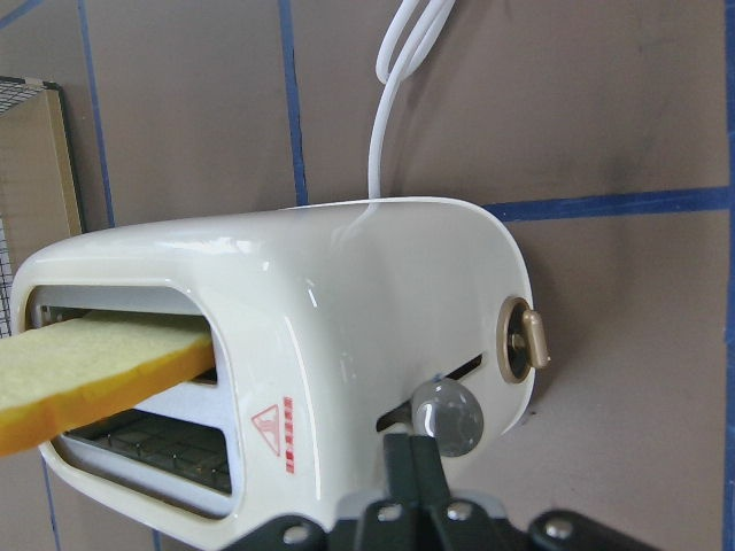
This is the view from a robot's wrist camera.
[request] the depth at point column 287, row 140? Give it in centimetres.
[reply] 36.0cm
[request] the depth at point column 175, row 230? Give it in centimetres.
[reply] 19.3cm
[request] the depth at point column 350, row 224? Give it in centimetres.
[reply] 19.3cm
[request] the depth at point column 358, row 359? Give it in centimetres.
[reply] 16.1cm
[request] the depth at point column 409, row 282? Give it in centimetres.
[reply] 18.7cm
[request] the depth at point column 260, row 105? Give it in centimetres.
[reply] 36.9cm
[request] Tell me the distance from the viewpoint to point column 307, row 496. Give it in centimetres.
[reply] 16.3cm
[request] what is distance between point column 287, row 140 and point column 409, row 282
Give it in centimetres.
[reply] 20.8cm
